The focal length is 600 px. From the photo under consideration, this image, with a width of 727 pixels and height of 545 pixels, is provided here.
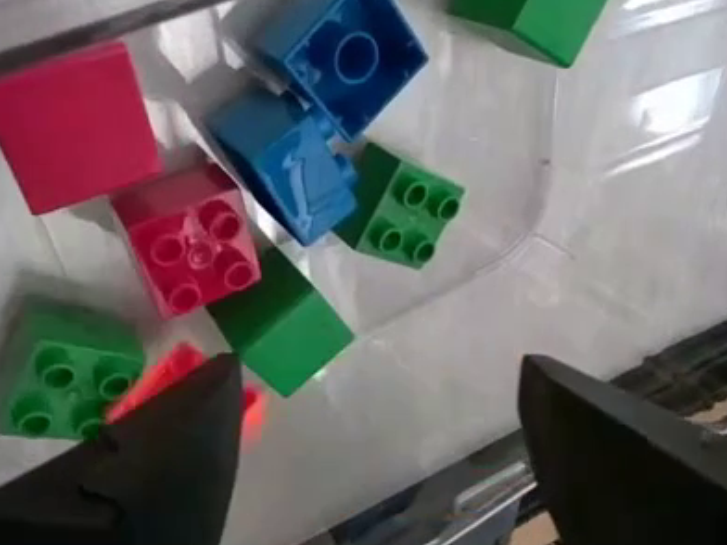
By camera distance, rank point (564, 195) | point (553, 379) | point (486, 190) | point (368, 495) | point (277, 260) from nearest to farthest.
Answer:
point (553, 379), point (277, 260), point (486, 190), point (564, 195), point (368, 495)

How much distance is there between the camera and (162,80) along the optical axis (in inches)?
6.28

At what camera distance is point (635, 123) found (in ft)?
0.929

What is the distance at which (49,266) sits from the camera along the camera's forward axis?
16.5 centimetres

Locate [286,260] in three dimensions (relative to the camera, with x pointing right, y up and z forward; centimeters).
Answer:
(-2.6, 0.4, 20.0)

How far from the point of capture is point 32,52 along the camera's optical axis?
0.139 m

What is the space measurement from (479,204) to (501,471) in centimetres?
17.5

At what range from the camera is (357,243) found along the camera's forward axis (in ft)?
0.643

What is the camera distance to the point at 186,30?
0.515ft

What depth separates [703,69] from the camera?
0.292 meters

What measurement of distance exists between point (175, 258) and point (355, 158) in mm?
73

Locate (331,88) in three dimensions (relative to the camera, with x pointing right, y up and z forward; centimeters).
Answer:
(-0.9, 4.9, 16.0)

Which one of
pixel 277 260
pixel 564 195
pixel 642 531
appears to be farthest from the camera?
pixel 564 195

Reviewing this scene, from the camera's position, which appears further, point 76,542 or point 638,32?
point 638,32

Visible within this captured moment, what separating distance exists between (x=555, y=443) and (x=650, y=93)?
0.772ft

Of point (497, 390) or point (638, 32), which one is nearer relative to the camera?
point (638, 32)

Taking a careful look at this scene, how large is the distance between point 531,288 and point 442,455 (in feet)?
0.351

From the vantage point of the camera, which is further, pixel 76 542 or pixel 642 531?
pixel 642 531

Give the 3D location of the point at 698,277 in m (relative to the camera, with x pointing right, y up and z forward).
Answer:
(0.214, -0.003, 0.401)

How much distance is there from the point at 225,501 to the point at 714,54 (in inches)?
11.99

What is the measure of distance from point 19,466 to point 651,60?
0.970 feet

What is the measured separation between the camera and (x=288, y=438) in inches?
10.20

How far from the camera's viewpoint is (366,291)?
0.241m
